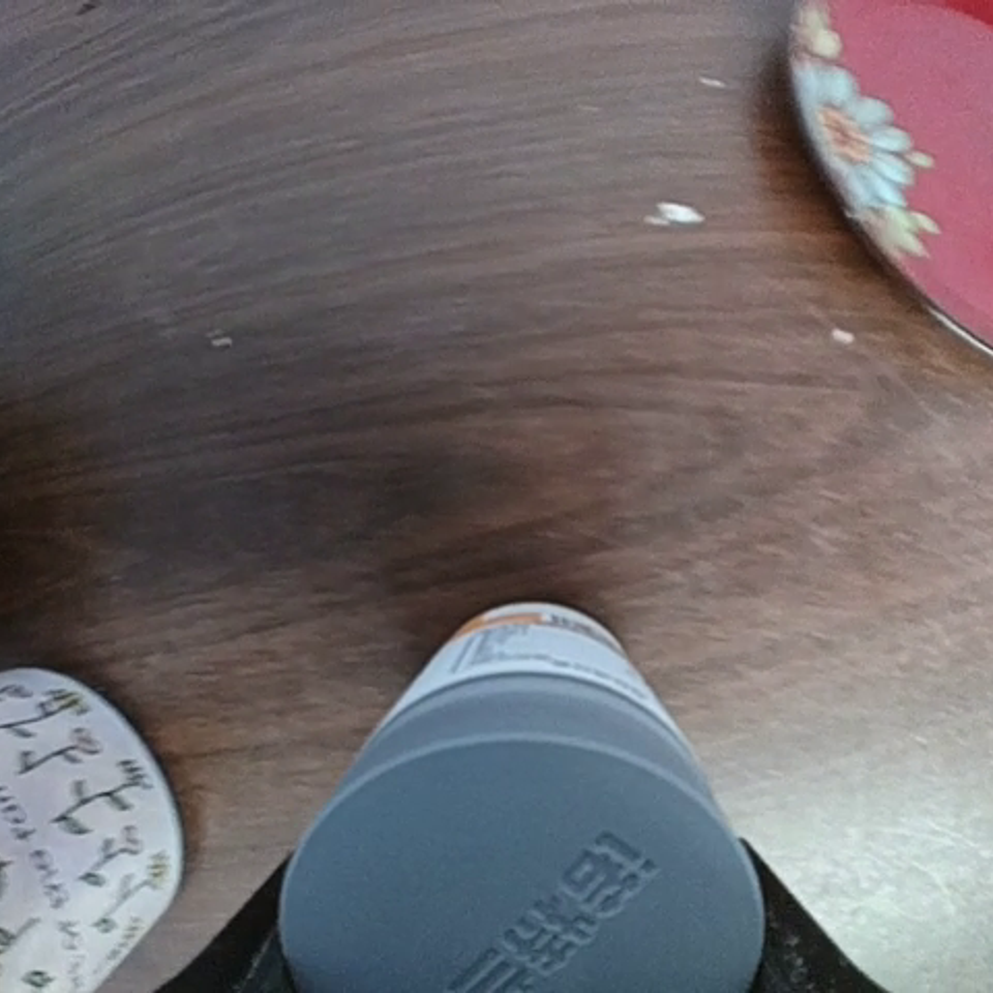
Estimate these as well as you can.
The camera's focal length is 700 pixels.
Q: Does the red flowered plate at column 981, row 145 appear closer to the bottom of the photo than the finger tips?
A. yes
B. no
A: B
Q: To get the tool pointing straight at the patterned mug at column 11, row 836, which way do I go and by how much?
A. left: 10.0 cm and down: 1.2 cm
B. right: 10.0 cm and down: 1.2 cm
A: A
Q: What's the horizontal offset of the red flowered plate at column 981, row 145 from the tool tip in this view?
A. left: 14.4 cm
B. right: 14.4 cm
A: B
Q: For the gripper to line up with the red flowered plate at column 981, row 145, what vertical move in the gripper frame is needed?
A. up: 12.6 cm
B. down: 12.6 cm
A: A
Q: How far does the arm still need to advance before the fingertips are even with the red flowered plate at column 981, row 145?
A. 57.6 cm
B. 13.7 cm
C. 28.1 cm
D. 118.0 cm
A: B
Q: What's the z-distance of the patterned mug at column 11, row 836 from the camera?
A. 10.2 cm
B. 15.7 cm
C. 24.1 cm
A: A
